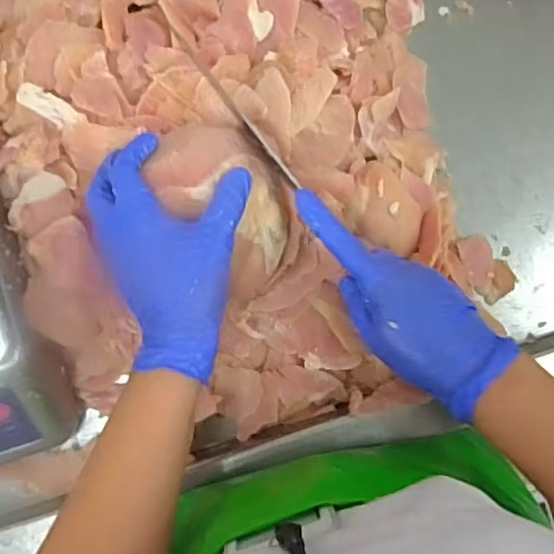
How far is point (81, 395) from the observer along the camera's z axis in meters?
0.518

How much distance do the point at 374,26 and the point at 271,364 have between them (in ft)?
1.013

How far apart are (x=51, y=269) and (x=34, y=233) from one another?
3.0 centimetres

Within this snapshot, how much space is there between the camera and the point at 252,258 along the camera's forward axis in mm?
467

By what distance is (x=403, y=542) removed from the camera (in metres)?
0.284

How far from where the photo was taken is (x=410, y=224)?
0.512m

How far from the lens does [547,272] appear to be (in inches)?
21.52

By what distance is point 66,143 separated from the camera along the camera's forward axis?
1.573 feet

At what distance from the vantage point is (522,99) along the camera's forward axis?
566 millimetres

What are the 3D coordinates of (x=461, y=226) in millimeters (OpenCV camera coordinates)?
(163, -46, 555)

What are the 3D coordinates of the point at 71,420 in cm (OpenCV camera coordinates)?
(-16.5, 11.3, 50.8)

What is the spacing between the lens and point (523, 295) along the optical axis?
0.542 meters

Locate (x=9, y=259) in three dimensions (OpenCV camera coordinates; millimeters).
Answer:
(-199, -14, 468)

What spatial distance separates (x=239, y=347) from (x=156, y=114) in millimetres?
198

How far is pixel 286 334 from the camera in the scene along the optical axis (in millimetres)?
514

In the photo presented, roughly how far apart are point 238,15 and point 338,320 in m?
0.260

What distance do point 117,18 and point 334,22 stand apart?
7.22 inches
